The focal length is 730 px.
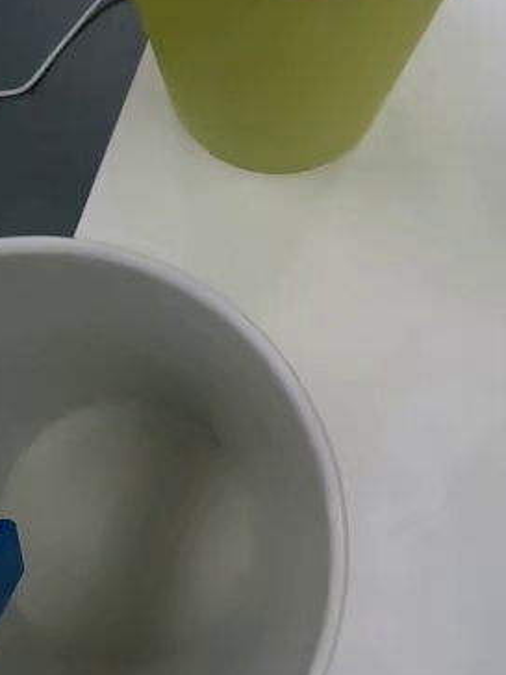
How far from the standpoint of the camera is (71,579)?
1.378 feet

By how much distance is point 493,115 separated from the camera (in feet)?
1.760

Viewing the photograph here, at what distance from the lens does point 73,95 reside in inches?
54.40

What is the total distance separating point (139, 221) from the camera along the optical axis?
510 mm

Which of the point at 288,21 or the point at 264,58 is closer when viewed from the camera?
the point at 288,21

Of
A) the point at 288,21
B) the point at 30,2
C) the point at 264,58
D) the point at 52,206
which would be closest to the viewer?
the point at 288,21

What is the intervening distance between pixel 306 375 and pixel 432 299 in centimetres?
10.4

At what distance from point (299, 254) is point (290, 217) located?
2.9 cm

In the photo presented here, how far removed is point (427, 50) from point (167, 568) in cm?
41.6

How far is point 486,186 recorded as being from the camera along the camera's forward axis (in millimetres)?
522

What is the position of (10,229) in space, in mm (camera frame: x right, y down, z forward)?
(-430, -193, 1317)

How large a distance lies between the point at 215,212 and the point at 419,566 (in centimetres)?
27.3

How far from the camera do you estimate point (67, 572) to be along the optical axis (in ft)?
1.381

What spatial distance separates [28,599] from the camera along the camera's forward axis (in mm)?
415

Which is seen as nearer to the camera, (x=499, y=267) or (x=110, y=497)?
(x=110, y=497)

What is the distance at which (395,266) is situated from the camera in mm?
506

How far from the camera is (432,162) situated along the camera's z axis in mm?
526

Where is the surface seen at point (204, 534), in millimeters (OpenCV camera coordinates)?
(-27, 113, 419)

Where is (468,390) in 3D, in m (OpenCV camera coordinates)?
(0.146, 0.036, 0.485)

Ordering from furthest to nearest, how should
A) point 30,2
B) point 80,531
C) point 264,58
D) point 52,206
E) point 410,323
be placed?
1. point 30,2
2. point 52,206
3. point 410,323
4. point 80,531
5. point 264,58

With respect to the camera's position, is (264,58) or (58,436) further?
(58,436)

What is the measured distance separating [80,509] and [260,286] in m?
0.185

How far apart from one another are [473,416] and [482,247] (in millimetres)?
122
